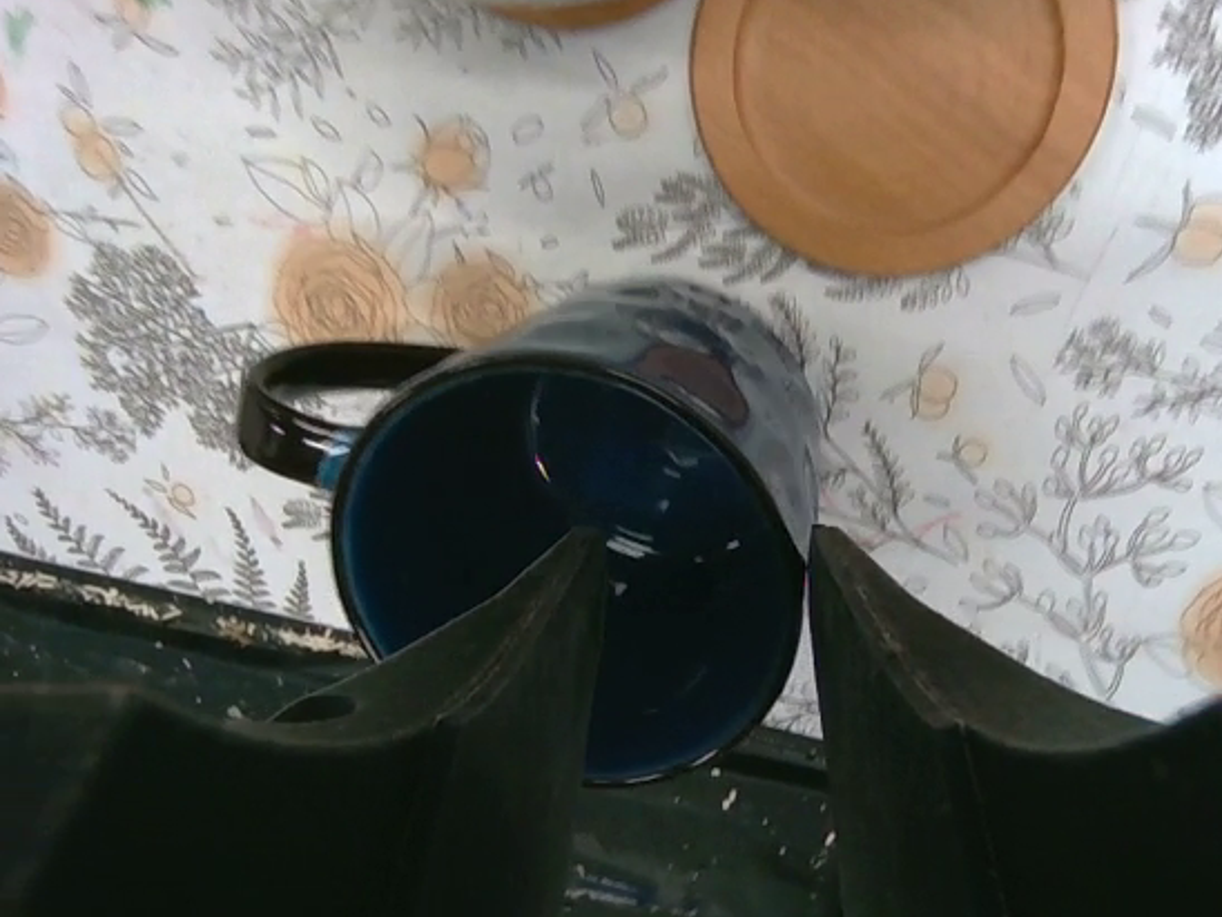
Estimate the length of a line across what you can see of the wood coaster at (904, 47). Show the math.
True size ≈ 8.9 cm
Opposite edges: (692, 83), (1111, 83)
Size in the image = 1111 - 692 = 419 px
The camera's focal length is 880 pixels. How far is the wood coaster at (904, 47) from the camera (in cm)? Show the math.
Distance = focal length · true size / size in the image = 880 · 8.9 / 419 = 18.7 cm
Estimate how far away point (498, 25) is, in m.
0.206
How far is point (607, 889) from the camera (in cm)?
30.6
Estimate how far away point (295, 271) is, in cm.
23.9
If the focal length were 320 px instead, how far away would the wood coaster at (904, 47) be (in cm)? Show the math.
Distance = focal length · true size / size in the image = 320 · 8.9 / 419 = 6.8 cm
